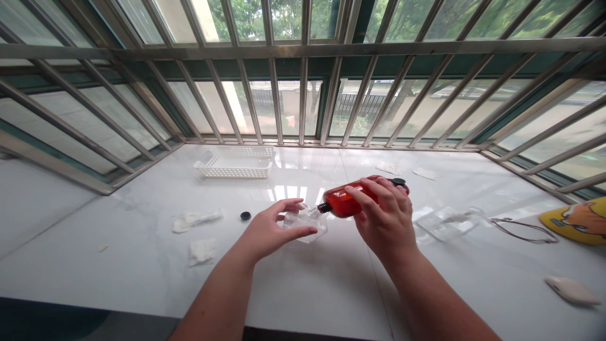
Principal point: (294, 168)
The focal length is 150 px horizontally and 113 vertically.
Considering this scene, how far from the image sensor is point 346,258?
30.7cm

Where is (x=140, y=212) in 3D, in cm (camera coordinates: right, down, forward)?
(-44.8, 16.9, 42.6)

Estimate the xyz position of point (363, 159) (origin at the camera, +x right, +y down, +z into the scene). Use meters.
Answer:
(0.342, -0.057, 0.716)

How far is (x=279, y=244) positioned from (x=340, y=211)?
0.128 m

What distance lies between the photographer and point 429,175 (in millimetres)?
521

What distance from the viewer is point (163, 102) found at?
63.1 cm

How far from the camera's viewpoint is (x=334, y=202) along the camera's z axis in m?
0.266

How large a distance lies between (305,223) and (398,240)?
157 mm

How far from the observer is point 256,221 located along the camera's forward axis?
26.9cm

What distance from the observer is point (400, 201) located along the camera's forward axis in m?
0.237

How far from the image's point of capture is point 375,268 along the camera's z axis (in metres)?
0.300

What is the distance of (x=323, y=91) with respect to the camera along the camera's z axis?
1.830ft

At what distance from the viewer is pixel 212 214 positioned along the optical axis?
389 millimetres

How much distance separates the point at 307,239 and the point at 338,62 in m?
0.624

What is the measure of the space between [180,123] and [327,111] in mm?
722

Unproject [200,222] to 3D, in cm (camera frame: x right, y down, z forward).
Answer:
(-24.5, 18.7, 38.7)
